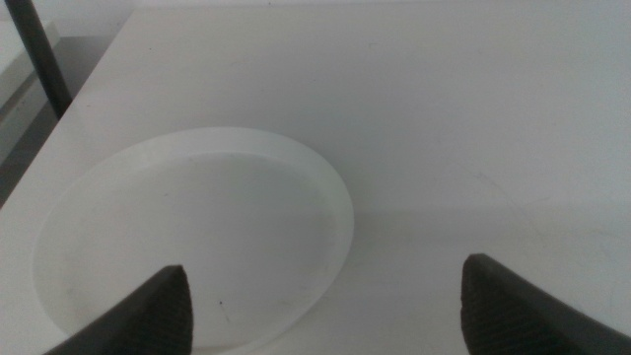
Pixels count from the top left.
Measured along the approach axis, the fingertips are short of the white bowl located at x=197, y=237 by 14.9 cm.
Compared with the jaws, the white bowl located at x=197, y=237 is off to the left.
